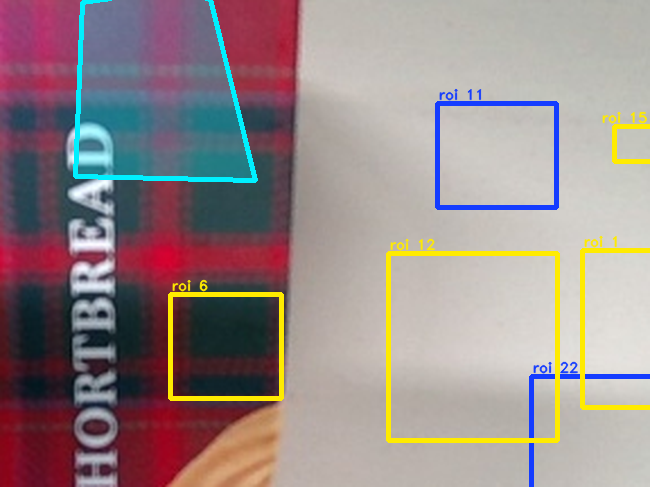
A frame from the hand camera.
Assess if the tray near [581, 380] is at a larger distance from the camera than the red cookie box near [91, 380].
Yes
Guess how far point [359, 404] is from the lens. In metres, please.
0.222 m
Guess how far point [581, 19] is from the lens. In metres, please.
0.237 m
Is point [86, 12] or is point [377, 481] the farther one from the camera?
Point [377, 481]
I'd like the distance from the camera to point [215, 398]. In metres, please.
0.089 m
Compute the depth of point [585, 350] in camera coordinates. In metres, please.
0.235 m
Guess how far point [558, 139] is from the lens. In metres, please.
0.235 m
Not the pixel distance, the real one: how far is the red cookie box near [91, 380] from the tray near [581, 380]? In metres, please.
0.174 m
